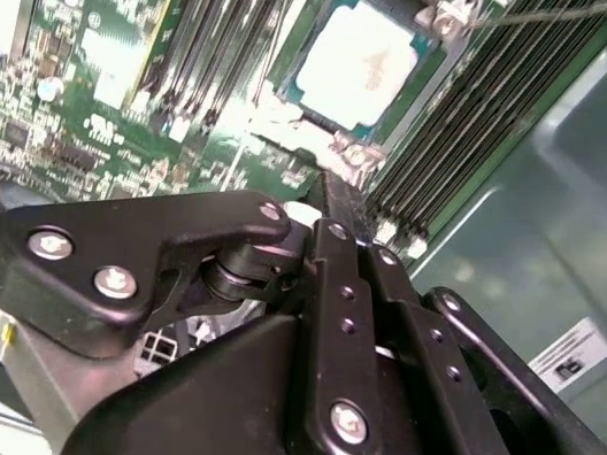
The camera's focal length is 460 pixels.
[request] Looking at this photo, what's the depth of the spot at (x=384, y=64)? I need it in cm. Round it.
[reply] 20 cm
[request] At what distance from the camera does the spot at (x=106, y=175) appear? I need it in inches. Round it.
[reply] 10 in
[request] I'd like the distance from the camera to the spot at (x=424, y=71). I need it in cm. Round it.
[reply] 21 cm
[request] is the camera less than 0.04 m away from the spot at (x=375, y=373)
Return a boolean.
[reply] false
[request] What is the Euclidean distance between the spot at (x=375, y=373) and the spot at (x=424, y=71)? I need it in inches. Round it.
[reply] 7 in
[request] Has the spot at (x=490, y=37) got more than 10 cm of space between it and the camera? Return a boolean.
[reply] true
